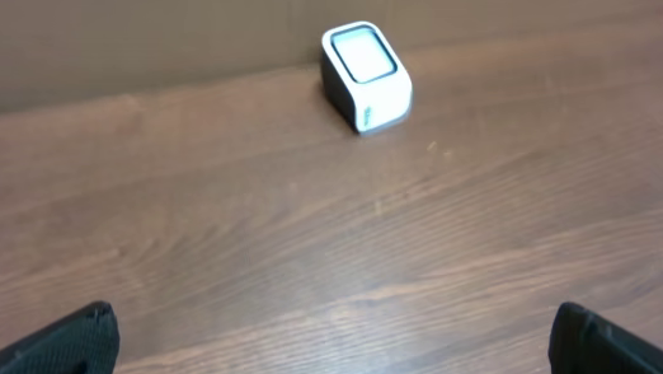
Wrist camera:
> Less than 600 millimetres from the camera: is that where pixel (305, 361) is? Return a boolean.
True
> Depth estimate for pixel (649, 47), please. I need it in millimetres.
729 millimetres.
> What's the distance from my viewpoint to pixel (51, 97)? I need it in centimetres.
56.6 centimetres.
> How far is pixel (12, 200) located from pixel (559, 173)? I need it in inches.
26.1 inches.
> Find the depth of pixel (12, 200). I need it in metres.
0.461 metres.
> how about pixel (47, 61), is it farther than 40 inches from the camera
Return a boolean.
False
